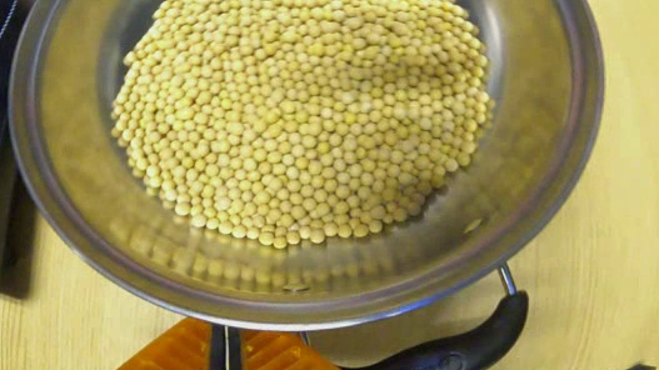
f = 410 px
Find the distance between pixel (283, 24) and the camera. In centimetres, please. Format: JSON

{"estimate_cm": 18.4}

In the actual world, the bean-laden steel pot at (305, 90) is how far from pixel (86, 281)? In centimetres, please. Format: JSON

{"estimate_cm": 17.1}

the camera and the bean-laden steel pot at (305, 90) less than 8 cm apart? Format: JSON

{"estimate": false}

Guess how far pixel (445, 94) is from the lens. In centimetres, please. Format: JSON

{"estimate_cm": 17.7}

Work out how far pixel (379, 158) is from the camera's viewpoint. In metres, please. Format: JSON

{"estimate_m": 0.173}

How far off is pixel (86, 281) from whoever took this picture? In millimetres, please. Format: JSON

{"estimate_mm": 193}

